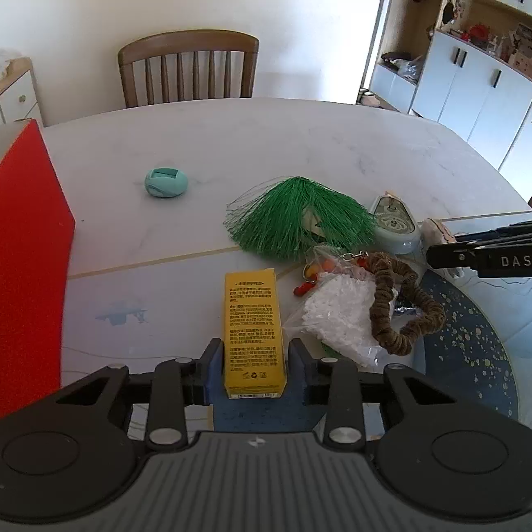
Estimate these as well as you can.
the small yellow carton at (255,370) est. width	30 millimetres
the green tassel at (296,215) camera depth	217 millimetres
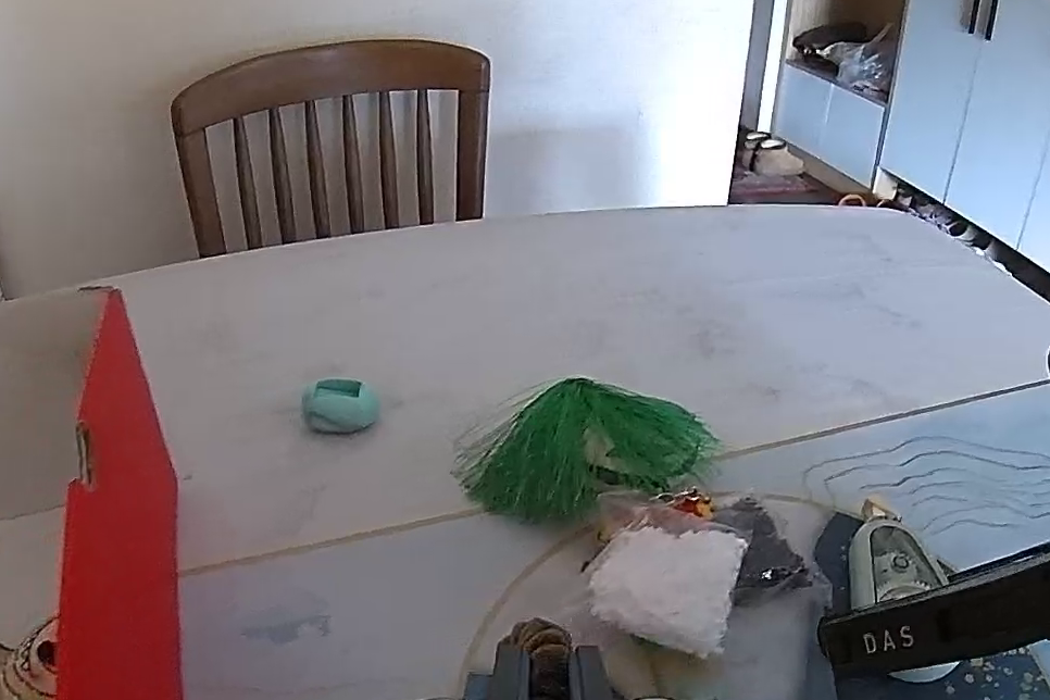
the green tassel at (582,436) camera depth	353 millimetres
